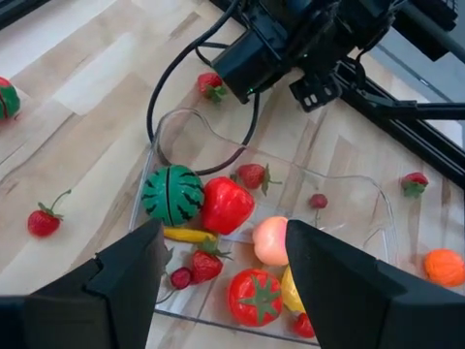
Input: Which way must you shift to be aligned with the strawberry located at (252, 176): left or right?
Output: The answer is right.
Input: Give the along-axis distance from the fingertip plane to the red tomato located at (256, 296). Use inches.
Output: About 5.4 in, forward only.
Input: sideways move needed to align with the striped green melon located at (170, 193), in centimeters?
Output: Should be 3.5 cm to the left.
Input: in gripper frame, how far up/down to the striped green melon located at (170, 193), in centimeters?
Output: You'd move 5.7 cm down.
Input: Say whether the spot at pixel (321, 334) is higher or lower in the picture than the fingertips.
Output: In the picture, the spot at pixel (321, 334) appears lower than the fingertips.
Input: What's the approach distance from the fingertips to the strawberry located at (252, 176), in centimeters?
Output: Roughly 26.5 cm.
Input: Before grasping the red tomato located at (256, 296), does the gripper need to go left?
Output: no
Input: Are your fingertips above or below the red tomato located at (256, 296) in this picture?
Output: The fingertips appear above the red tomato located at (256, 296) in the picture.
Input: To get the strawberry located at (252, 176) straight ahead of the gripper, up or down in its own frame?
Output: It's down.
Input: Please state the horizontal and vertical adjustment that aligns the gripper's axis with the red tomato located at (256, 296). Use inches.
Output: You'd move 1.7 in to the right and 5.7 in down.
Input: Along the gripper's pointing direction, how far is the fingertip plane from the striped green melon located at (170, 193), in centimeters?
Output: Around 17.0 cm to go.
